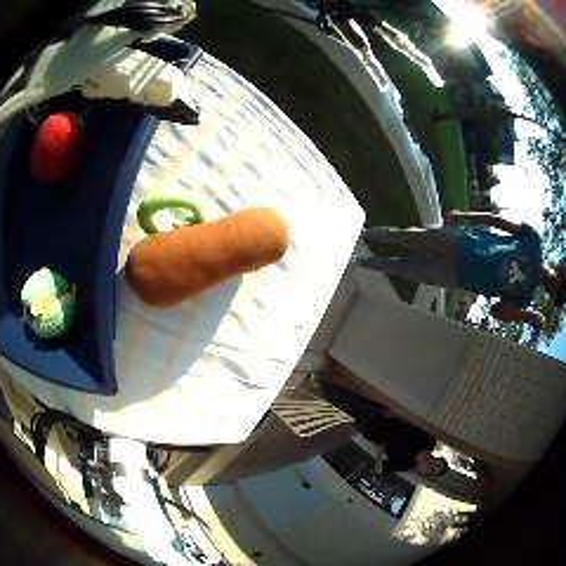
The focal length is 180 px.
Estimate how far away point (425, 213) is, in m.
2.570
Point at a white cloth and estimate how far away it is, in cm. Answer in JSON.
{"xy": [203, 364], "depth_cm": 26.7}
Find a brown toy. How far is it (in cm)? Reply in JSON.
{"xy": [175, 265], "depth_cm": 15.5}
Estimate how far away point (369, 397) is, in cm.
128.3
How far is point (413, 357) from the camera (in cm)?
106.1
